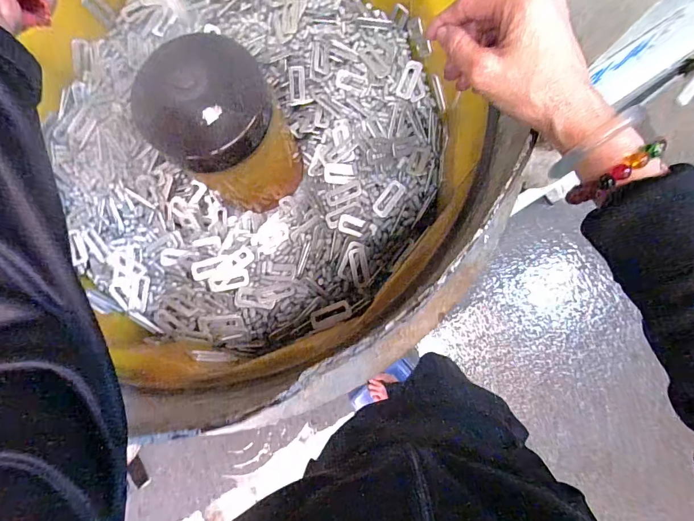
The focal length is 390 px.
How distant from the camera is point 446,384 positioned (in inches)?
24.89

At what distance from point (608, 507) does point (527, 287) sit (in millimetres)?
812

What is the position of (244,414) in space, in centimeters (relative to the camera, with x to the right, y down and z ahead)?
(-7.2, 10.9, 27.3)

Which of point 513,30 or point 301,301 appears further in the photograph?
point 301,301

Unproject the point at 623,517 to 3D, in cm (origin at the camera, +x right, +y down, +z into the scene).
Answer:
(95.6, 89.1, 134.2)

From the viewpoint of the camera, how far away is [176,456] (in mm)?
1477

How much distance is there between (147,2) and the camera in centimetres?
64.9

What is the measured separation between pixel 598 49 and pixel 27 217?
59.1 centimetres

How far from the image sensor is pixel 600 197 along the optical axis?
0.816 ft

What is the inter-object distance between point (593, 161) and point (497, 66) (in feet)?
0.280

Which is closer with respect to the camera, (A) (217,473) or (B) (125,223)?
(B) (125,223)

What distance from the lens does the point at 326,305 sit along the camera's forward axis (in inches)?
22.72

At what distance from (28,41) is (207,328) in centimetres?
60.7

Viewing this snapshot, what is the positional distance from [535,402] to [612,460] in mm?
307

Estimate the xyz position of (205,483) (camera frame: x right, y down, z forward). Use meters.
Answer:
(-0.533, 0.837, 1.456)

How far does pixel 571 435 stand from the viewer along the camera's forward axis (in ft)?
4.727

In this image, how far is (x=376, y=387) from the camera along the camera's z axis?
127.2 centimetres

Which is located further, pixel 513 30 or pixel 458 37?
pixel 458 37

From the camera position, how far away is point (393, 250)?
0.580 m

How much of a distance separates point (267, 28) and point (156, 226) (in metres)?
0.375

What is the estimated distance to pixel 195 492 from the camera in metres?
1.463

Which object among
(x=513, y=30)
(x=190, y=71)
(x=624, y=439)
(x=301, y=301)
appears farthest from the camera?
(x=624, y=439)

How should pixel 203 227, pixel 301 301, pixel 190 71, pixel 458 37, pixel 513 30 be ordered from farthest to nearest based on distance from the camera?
pixel 203 227
pixel 301 301
pixel 190 71
pixel 458 37
pixel 513 30
